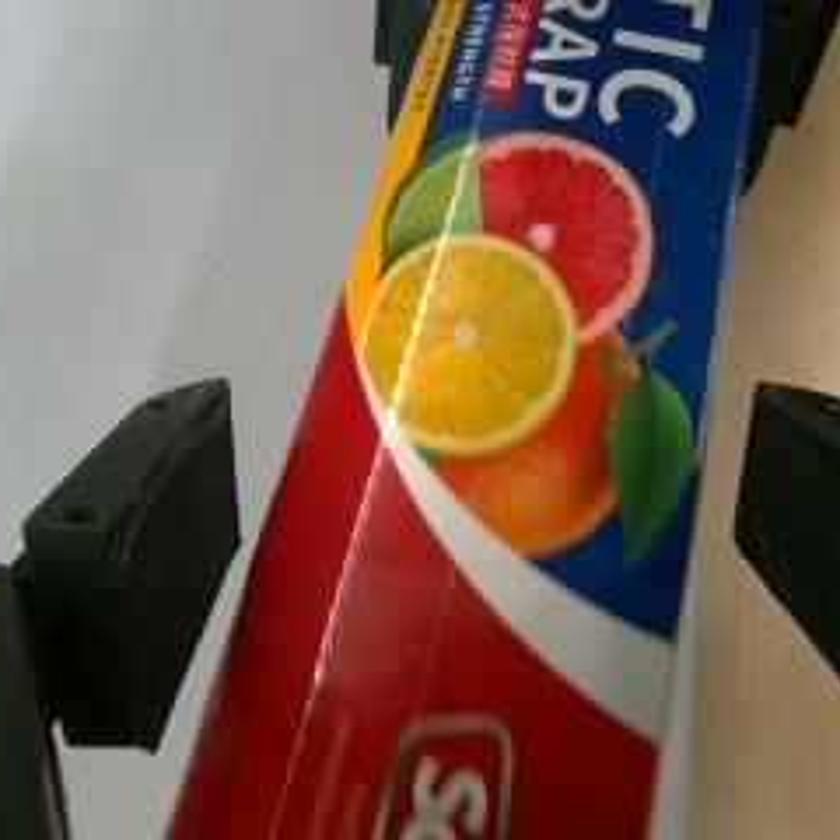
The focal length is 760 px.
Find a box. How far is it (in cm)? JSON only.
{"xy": [442, 694], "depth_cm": 8.8}
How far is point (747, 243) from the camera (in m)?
0.254
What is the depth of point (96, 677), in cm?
7.3
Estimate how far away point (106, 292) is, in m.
0.222
